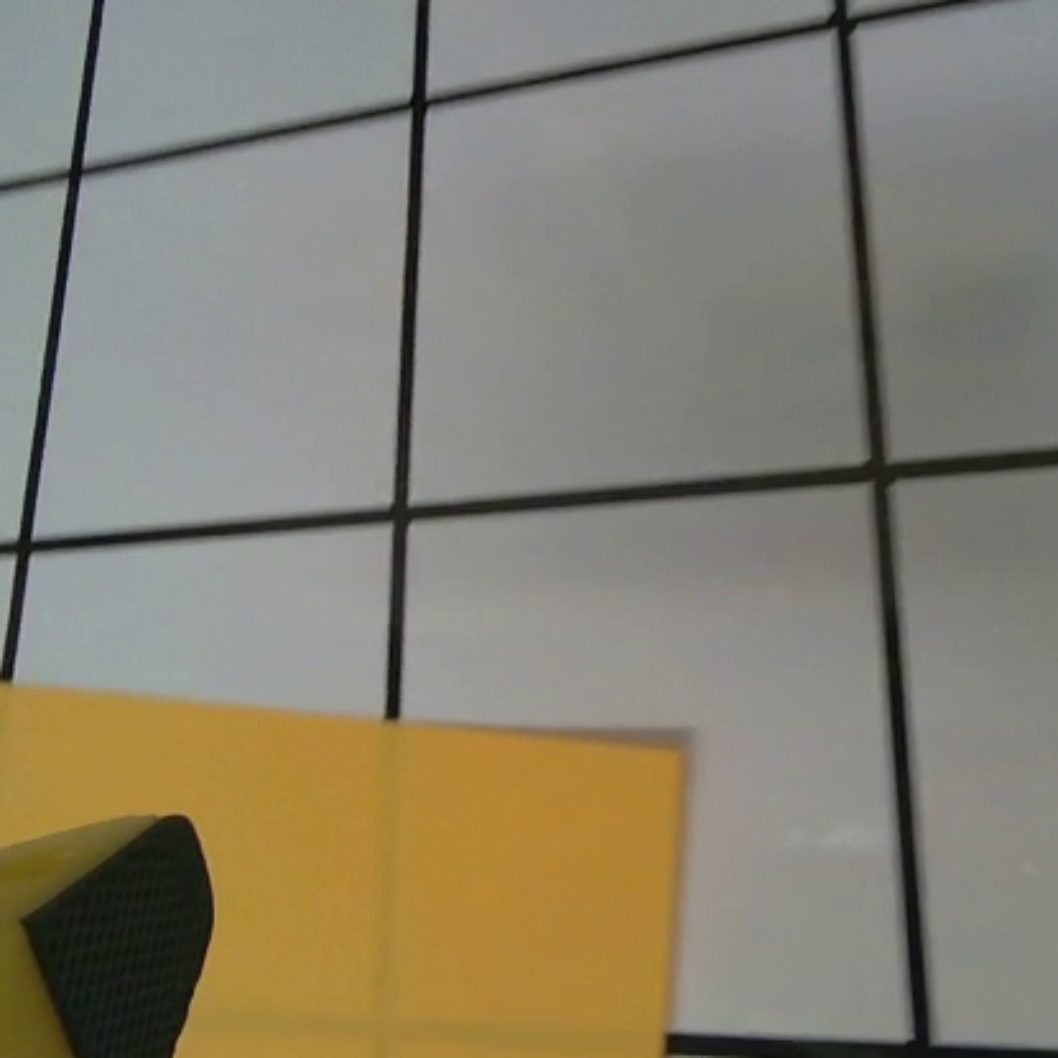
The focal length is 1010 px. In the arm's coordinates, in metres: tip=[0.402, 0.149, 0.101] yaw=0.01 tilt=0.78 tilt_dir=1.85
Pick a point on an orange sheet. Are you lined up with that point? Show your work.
Orange sheet: at (444, 898)
Spot straight below the gripper: (814, 825)
Gap right in the image: about -0.071 m
Gap up in the image: about -0.013 m
Image right, in the arm's axes = (cos(yaw), sin(yaw)) = (cos(0.01), sin(0.01)) = (1.000, 0.010)
Image up, in the arm's axes = (-sin(yaw), cos(yaw)) = (-0.010, 1.000)
Move = gap right * image right + gap up * image up = -0.071 * (1.000, 0.010) + (-0.013) * (-0.010, 1.000) = (-0.071, -0.014) m
Goal = tip + move = (0.402, 0.149) + (-0.071, -0.014) = (0.331, 0.135) m
Length of the move = sqrt((-0.071)^2 + (-0.014)^2) = 0.072 m
Lined up (within 0.02 m)? 0.072 >= 0.02, so no
